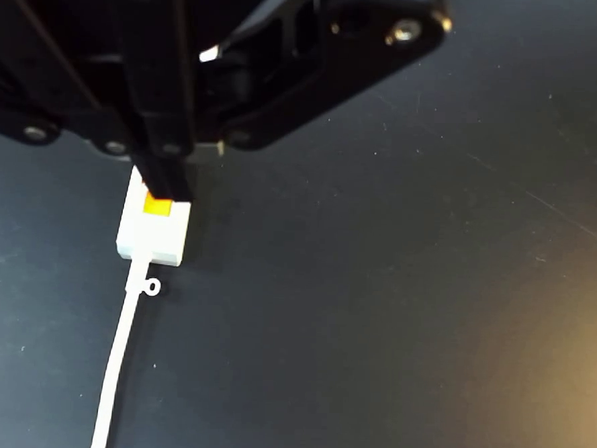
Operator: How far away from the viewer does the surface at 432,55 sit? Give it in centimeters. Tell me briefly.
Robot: Around 55.6 cm.
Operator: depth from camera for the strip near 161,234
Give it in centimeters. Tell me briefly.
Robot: Its depth is about 37.4 cm.
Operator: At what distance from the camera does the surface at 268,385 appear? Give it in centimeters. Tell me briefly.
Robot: I'd estimate 39.1 cm.
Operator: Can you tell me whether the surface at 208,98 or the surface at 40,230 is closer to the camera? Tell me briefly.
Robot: The surface at 208,98 is in front.
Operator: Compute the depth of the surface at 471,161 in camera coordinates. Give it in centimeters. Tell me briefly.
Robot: It's about 51.8 cm away.
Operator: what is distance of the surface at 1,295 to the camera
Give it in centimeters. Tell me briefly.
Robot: Depth: 36.4 cm.
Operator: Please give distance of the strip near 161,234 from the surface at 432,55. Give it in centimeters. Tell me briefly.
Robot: Straight line: 36.6 cm.
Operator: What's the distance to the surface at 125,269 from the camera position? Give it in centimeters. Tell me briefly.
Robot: About 39.4 cm.
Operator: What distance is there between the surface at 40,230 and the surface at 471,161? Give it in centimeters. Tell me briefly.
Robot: My estimate is 41.3 cm.
